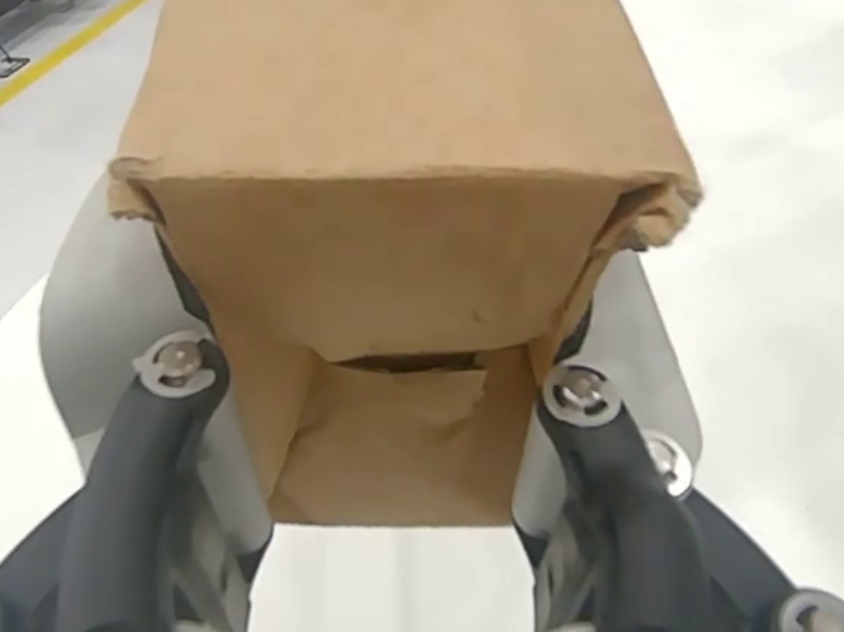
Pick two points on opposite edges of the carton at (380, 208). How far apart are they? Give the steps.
Real span: about 6.4 cm
Endpoints: (204, 297), (652, 73)
Apparent span = sqrt((652 - 204)^2 + (297 - 73)^2) = 501 px
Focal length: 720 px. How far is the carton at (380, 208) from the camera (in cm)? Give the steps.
Depth = focal length * real span / apparent span = 720 * 6.4 / 501 = 9.2 cm
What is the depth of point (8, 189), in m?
1.70
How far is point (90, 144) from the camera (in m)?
1.79
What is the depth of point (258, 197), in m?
0.08
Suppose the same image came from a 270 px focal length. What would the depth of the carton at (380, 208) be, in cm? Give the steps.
Depth = focal length * real span / apparent span = 270 * 6.4 / 501 = 3.4 cm
